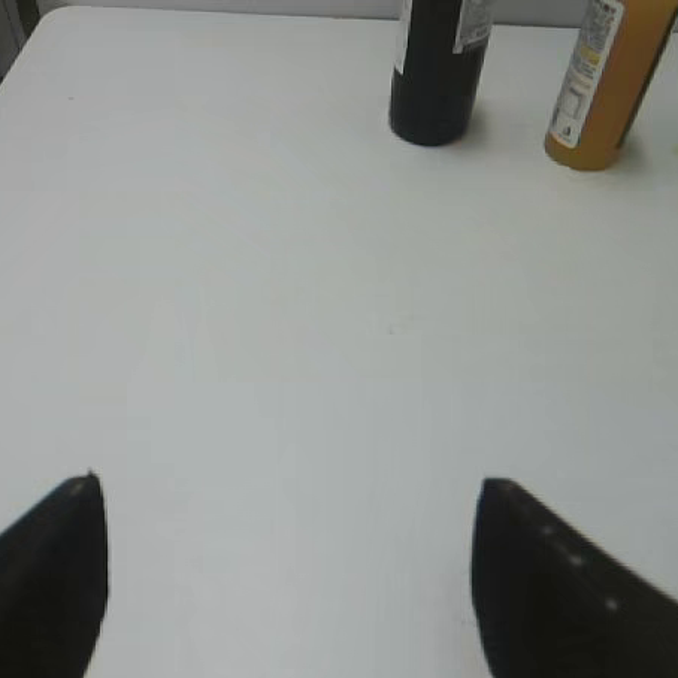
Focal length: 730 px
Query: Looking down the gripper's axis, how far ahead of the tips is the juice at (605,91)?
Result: Something like 15.5 inches.
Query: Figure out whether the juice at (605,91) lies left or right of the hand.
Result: I'd say right.
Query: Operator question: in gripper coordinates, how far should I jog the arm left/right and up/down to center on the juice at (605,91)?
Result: Go 8.1 inches right and 2.0 inches up.
